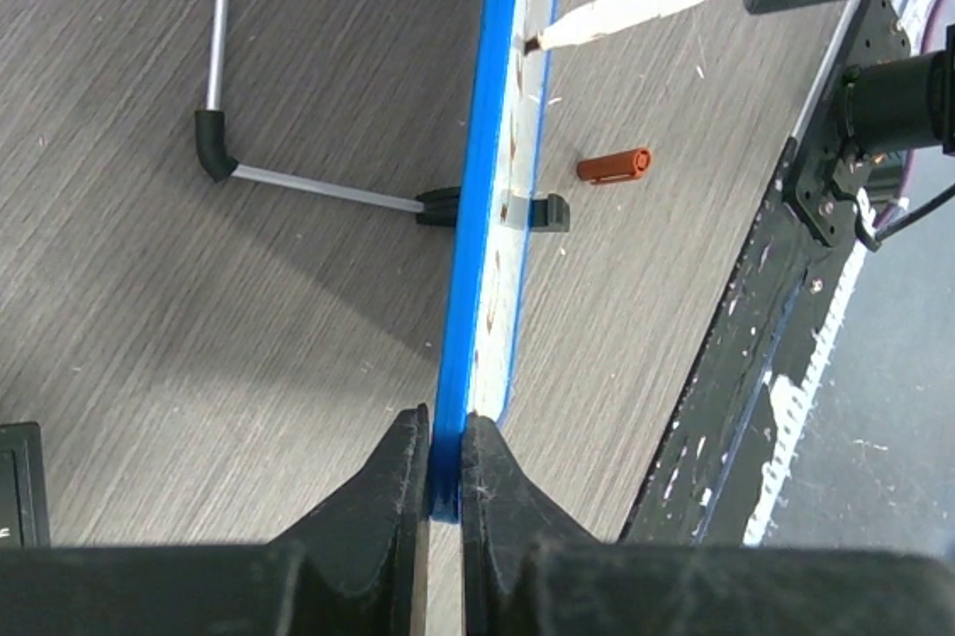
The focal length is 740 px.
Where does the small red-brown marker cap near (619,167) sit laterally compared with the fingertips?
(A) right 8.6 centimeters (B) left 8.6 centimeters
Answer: (A)
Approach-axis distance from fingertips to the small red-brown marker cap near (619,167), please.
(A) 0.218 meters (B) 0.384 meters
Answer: (A)
